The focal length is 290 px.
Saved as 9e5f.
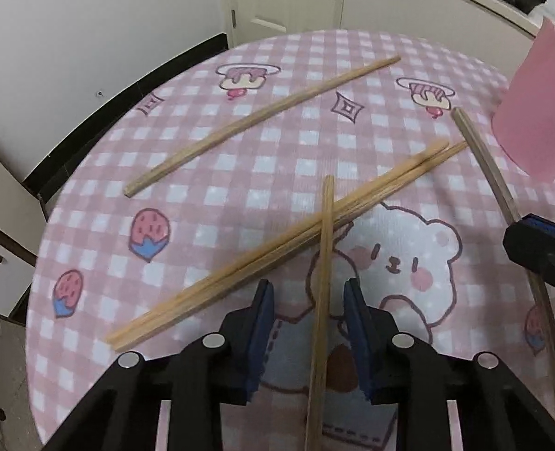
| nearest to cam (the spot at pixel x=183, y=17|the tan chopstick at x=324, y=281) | The tan chopstick at x=324, y=281 |
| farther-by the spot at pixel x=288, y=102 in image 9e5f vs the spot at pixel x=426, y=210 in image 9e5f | 3.9 cm |
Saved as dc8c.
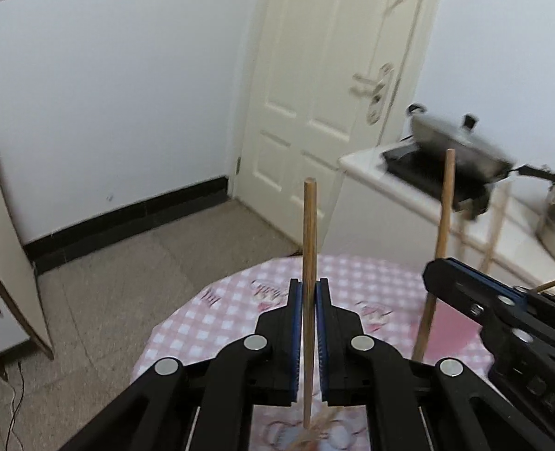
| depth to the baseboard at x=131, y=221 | 150.3 cm |
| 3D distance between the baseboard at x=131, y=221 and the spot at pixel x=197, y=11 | 117.8 cm |
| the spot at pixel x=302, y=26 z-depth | 110.7 cm |
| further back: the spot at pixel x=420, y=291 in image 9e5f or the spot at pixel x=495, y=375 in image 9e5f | The spot at pixel x=420, y=291 in image 9e5f |
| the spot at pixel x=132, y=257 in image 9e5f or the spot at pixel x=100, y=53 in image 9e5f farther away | The spot at pixel x=100, y=53 in image 9e5f |
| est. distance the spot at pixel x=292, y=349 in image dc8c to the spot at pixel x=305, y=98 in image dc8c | 133.6 cm |
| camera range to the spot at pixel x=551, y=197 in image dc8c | 47.0 cm |
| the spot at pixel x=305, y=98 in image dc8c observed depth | 125.0 cm |
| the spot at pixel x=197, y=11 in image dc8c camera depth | 108.6 cm |
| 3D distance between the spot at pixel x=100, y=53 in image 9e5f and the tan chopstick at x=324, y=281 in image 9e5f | 143.5 cm |
